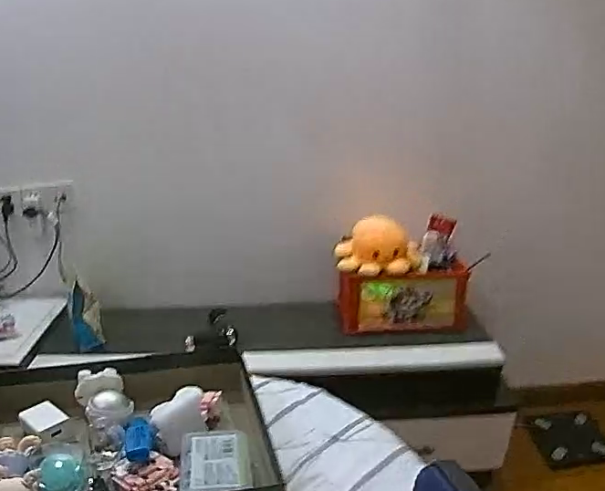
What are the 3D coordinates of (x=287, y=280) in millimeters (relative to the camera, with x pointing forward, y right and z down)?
(1586, -41, 98)

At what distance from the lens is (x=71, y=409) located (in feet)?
1.796

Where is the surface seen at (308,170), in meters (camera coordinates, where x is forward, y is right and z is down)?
(1.506, 0.021, -0.201)

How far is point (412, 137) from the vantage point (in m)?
1.497

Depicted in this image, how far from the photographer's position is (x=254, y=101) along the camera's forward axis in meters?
1.445

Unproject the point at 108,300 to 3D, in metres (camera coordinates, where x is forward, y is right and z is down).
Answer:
(1.563, -0.562, 0.158)

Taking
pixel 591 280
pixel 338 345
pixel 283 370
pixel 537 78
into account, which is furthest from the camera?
pixel 591 280

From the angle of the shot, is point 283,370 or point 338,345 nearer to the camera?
point 283,370

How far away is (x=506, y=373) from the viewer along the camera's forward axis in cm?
171.4

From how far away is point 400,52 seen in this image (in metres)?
1.429

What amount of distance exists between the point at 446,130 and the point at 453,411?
2.397 feet

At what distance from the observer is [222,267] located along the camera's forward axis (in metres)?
1.564

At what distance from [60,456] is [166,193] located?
112.4 cm

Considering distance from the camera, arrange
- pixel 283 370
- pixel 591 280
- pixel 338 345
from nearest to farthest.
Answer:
1. pixel 283 370
2. pixel 338 345
3. pixel 591 280

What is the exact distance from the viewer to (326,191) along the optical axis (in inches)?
60.00

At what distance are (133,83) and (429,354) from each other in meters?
1.014

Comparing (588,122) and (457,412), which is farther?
(588,122)

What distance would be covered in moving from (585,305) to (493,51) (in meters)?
0.831

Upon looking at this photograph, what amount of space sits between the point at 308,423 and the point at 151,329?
3.204 ft

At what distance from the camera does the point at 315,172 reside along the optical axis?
150.7 cm

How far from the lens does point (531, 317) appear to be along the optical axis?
166.7 cm

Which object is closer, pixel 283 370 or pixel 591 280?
pixel 283 370

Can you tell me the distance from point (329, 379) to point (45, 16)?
119.5 cm
